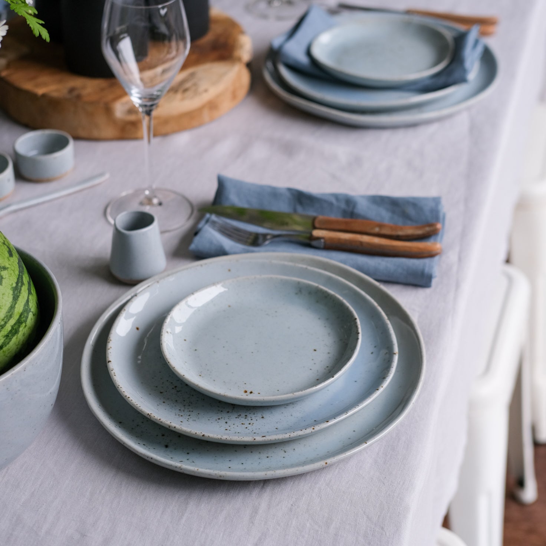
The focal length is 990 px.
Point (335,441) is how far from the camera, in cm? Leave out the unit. 75
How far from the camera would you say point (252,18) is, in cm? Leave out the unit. 141
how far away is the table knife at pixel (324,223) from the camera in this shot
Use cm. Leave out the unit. 96
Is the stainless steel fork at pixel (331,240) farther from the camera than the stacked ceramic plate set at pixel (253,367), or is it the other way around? stainless steel fork
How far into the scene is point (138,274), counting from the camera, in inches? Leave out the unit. 35
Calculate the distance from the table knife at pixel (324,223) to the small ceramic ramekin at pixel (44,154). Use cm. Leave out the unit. 33
